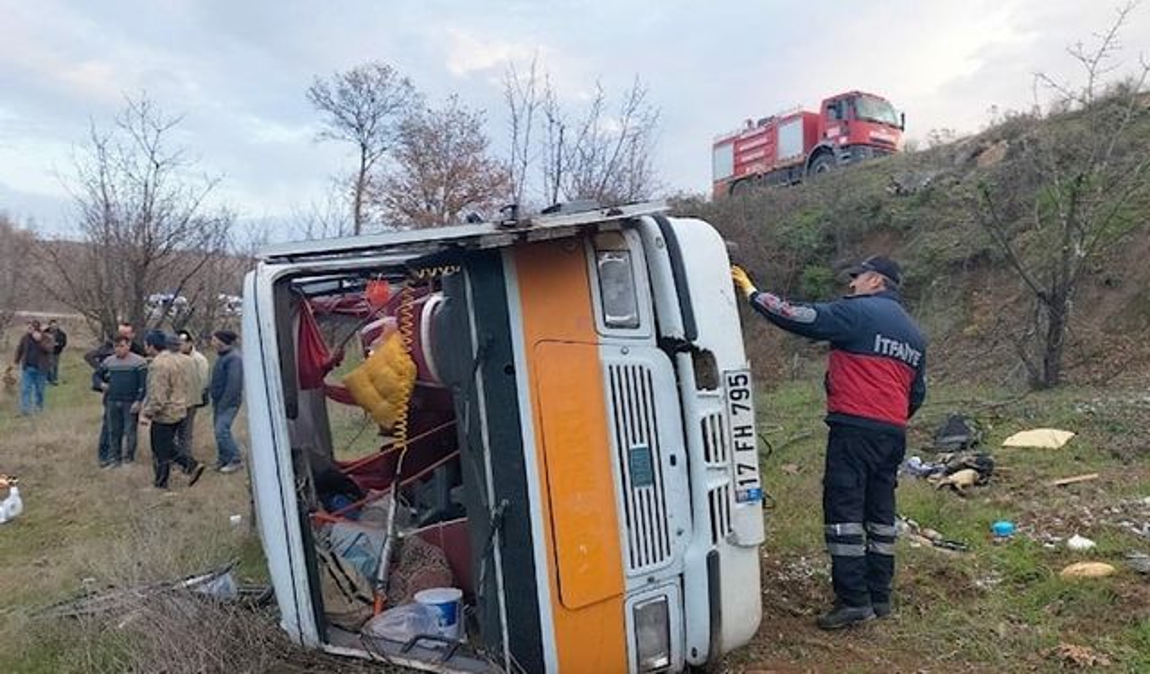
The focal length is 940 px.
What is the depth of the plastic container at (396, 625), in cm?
358.0
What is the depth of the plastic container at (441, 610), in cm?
356.8
